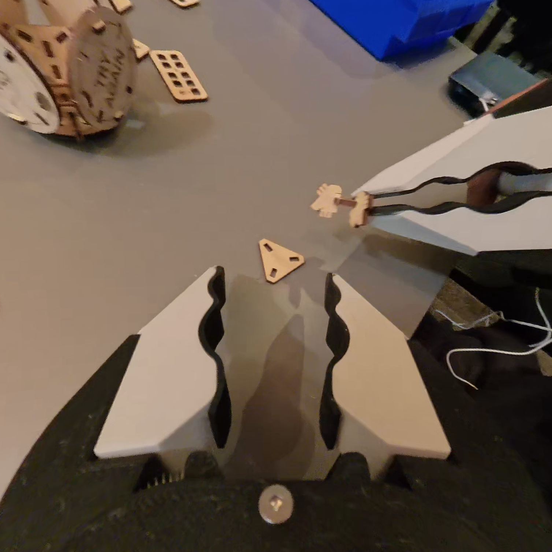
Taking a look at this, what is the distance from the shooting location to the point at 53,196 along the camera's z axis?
0.166 meters

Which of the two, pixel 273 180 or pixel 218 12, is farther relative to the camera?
pixel 218 12

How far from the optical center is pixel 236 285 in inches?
6.61

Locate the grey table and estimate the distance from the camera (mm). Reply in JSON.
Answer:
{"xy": [120, 218], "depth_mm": 170}

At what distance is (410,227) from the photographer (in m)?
0.149

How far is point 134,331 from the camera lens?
0.141 metres

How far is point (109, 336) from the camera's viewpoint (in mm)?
137

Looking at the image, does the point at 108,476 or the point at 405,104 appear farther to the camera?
the point at 405,104

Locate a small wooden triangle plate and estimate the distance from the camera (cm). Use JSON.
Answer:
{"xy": [278, 261], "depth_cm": 18.0}

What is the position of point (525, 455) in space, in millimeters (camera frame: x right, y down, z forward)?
(136, 98, 148)

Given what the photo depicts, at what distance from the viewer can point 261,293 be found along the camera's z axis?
0.555 ft

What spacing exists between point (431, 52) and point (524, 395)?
1.378 ft

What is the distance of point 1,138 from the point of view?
175 millimetres

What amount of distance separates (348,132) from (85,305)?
0.243 metres

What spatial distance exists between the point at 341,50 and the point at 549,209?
0.291m

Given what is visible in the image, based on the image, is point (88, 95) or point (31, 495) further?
point (88, 95)

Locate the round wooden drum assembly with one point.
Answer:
(44,66)

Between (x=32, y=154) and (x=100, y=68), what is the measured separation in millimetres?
62

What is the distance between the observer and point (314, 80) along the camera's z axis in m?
0.294

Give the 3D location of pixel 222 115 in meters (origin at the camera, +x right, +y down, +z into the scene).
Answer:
(-0.039, -0.118, 0.235)
